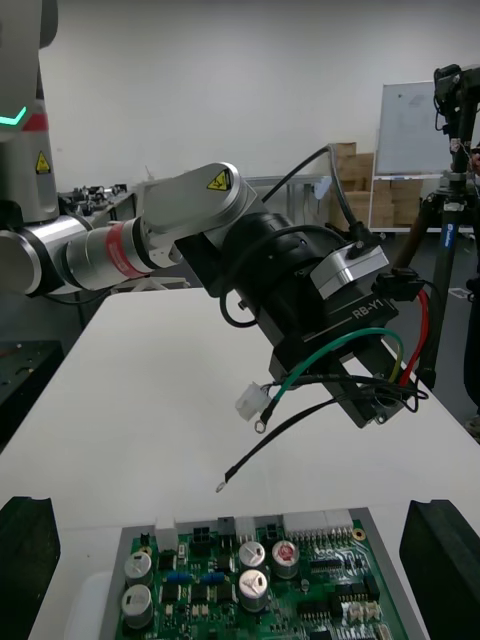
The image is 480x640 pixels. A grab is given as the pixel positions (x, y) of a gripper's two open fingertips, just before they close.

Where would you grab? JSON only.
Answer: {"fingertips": [[221, 577], [316, 579]]}

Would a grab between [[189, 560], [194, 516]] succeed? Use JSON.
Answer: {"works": false, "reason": "slips"}

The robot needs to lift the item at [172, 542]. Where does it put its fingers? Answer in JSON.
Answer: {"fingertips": [[162, 569], [174, 511]]}

